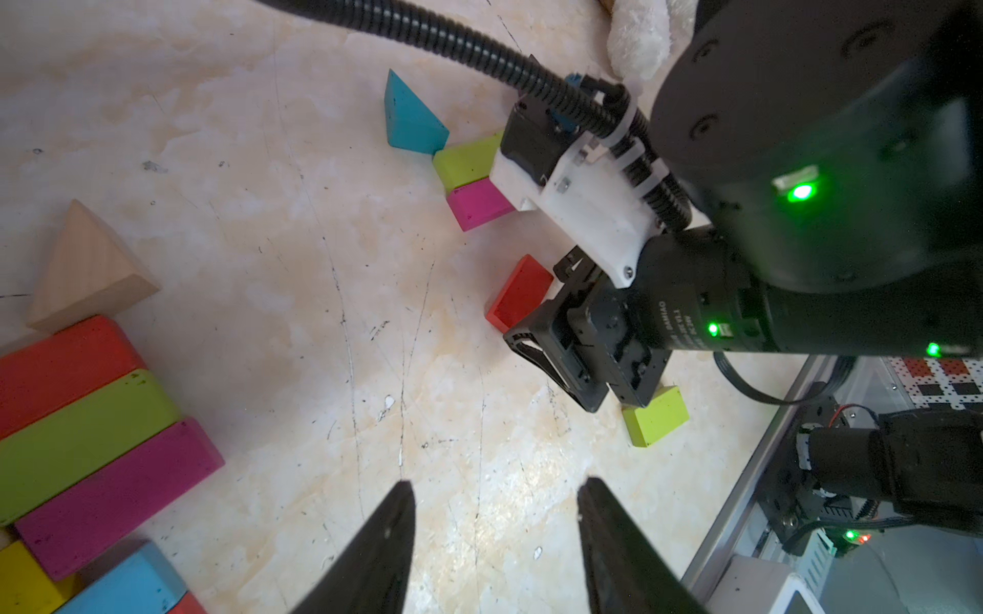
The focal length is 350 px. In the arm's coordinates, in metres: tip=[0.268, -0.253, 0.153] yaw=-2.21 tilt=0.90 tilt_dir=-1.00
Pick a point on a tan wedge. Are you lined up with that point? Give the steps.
Tan wedge: at (87, 271)
Spot straight below the gripper: (406, 464)
Offset right in the picture ≈ -0.154 m
Offset up in the picture ≈ 0.080 m
Picture right, in the arm's axes = (cos(yaw), sin(yaw)) = (cos(-2.21), sin(-2.21)) = (-0.597, -0.803)
Picture up, in the arm's axes = (-sin(yaw), cos(yaw)) = (0.803, -0.597)
Move = offset right × picture right + offset up × picture up = -0.154 × (-0.597, -0.803) + 0.080 × (0.803, -0.597) = (0.156, 0.076) m
Goal = tip + move = (0.268, -0.253) + (0.156, 0.076) = (0.424, -0.177) m
Distance to move = √(0.156² + 0.076²) = 0.174 m
Lined up (within 0.02 m)? 0.174 ≥ 0.02, so no
